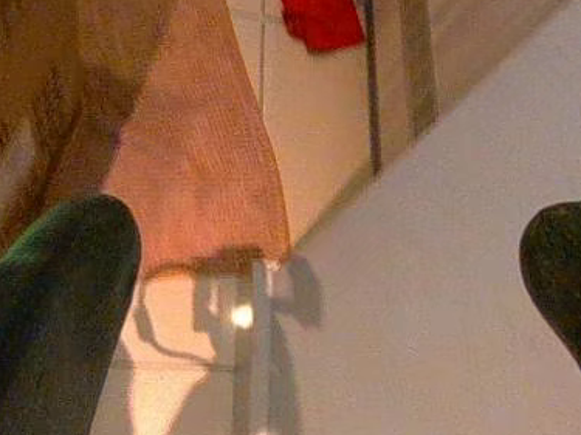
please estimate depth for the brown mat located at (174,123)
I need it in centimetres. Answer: 85.9
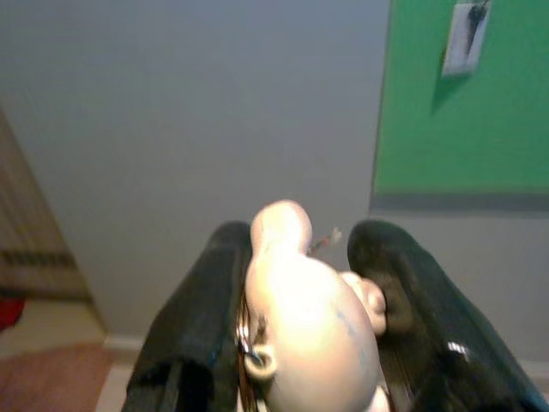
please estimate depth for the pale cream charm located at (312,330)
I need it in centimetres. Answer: 5.9
